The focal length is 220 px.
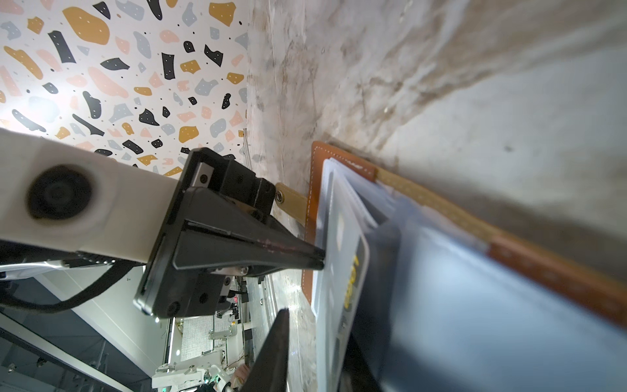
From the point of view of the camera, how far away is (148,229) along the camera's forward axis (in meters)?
0.131

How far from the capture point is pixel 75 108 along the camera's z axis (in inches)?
20.05

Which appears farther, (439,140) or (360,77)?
(360,77)

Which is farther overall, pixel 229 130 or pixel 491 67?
pixel 229 130

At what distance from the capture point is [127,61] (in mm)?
480

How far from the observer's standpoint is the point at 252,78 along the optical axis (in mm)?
409

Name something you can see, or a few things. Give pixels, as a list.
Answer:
- tan-brown card holder [543,274]

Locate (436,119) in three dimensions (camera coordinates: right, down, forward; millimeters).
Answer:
(35, -19, 60)

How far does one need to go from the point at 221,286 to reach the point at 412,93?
15.9cm

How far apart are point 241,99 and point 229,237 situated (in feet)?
1.820

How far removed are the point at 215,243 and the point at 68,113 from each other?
67.6cm

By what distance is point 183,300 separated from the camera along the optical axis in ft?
0.420

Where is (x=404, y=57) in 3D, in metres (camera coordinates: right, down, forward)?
(0.030, -0.040, 0.070)

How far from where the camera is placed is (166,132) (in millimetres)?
595

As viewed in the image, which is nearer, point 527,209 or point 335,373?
point 527,209

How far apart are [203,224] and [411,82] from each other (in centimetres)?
11.5

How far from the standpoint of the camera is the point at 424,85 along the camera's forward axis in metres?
0.064

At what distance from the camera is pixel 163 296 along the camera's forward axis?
0.394 feet
